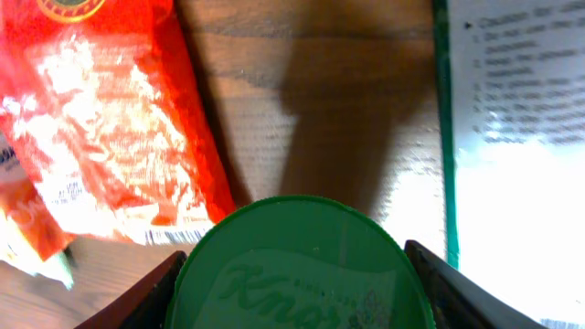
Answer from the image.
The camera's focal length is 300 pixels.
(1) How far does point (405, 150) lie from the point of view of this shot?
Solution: 11.9 cm from the camera.
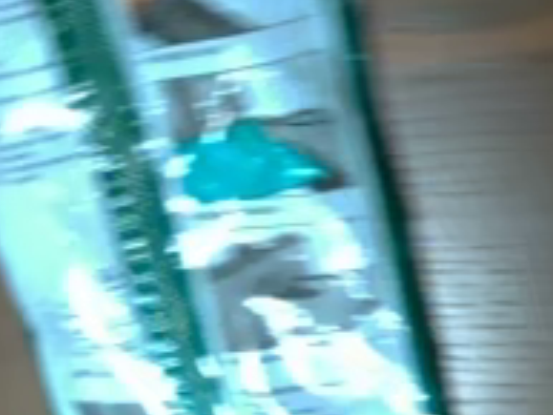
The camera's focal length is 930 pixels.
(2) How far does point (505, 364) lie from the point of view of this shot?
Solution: 28.1 cm from the camera.
